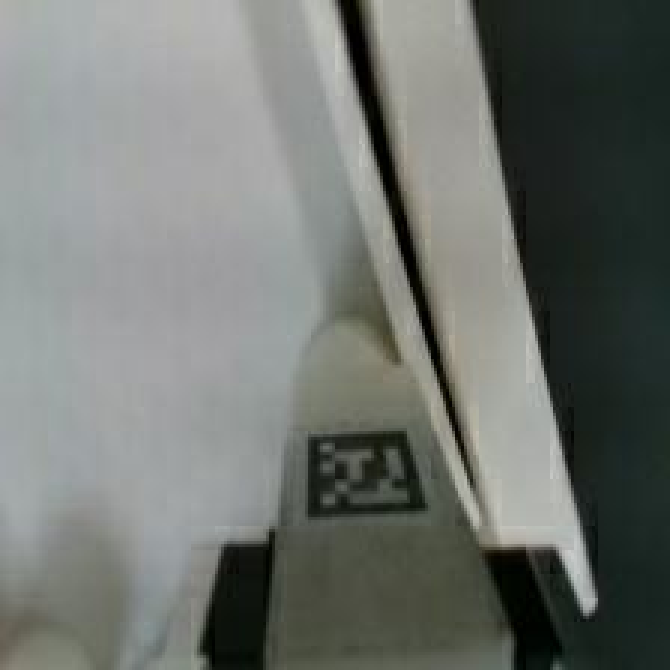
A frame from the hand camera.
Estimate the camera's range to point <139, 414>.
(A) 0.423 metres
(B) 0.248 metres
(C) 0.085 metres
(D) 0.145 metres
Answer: (D) 0.145 metres
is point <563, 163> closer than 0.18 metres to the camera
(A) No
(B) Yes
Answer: (B) Yes
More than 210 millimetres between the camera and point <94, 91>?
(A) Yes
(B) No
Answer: (B) No
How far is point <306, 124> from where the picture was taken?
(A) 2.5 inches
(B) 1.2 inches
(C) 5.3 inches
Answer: (C) 5.3 inches
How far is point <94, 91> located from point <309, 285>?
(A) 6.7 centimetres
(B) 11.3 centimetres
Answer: (A) 6.7 centimetres
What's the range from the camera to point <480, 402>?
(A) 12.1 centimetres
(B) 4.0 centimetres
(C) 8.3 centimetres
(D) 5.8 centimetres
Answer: (A) 12.1 centimetres
